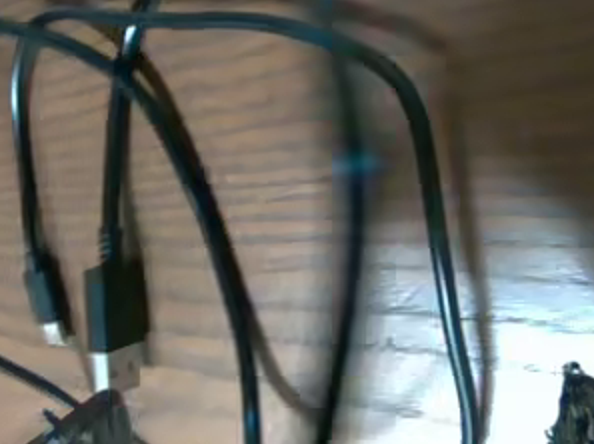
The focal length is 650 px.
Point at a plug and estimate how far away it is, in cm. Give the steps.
Location: (117, 277)
Opposite edges: (89, 326), (149, 323)
Apparent span = sqrt((149 - 89)**2 + (326 - 323)**2) = 60 px
Actual span ~ 1.5 cm
Depth = focal length * actual span / apparent span = 650 * 1.5 / 60 = 16.2 cm
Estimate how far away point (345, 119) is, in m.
0.133
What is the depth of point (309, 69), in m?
0.134
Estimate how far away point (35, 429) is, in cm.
20.3
